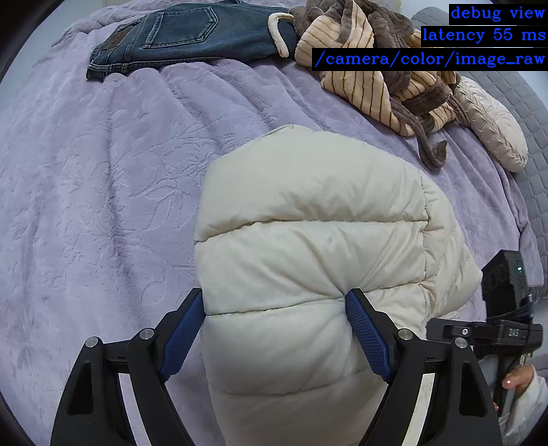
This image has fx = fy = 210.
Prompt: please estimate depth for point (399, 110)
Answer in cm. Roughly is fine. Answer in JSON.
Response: {"estimate_cm": 27}

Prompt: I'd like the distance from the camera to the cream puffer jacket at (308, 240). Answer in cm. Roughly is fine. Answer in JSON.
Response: {"estimate_cm": 11}

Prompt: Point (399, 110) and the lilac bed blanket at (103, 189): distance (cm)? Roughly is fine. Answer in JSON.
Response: {"estimate_cm": 44}

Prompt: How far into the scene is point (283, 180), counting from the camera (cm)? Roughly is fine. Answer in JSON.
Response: {"estimate_cm": 11}

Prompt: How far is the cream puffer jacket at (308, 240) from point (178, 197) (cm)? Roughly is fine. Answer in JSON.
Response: {"estimate_cm": 14}

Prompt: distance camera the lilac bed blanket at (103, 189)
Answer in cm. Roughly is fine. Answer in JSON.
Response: {"estimate_cm": 16}

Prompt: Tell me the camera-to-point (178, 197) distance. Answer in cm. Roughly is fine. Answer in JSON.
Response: {"estimate_cm": 18}

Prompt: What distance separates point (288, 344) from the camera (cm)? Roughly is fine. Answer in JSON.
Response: {"estimate_cm": 10}

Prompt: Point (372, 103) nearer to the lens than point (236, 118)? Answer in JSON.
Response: {"estimate": false}

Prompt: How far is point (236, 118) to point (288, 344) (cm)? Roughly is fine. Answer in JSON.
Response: {"estimate_cm": 24}

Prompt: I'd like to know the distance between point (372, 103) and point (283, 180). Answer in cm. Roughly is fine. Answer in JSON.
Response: {"estimate_cm": 29}

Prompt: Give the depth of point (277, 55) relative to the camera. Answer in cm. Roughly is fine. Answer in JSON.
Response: {"estimate_cm": 30}

